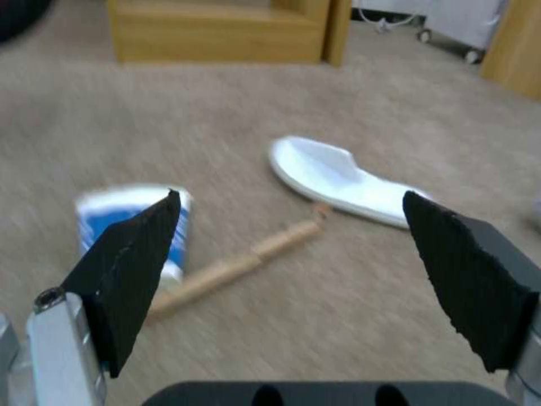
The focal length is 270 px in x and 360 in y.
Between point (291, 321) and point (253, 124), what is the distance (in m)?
0.35

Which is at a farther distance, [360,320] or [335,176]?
[335,176]

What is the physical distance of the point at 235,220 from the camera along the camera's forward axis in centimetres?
37.4

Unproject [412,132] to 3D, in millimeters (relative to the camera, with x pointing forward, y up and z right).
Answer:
(671, 130, 349)

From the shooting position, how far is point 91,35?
2.477 feet

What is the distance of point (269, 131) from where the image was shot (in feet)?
1.82

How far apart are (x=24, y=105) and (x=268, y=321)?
52.5cm

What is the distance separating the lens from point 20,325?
247 millimetres

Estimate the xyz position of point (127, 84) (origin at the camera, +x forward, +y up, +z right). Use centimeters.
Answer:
(59.5, 19.3, -31.3)

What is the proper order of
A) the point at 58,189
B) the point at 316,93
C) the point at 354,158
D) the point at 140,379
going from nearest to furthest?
1. the point at 140,379
2. the point at 58,189
3. the point at 354,158
4. the point at 316,93

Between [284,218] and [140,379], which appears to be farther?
[284,218]

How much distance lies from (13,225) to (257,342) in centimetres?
30.0

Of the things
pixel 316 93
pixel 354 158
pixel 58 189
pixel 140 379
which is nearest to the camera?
pixel 140 379

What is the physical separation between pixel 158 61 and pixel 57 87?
24.0cm

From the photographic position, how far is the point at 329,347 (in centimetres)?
27.6

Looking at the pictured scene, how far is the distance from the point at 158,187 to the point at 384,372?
33.2 centimetres

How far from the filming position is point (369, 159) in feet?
1.78

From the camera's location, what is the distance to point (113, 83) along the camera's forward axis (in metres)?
0.59

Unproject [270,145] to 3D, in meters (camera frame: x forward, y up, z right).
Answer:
(0.519, 0.081, -0.002)

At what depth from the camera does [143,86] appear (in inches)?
23.76

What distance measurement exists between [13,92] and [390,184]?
27.06 inches

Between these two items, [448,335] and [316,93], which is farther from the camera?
[316,93]

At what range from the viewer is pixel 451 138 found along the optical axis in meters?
0.68
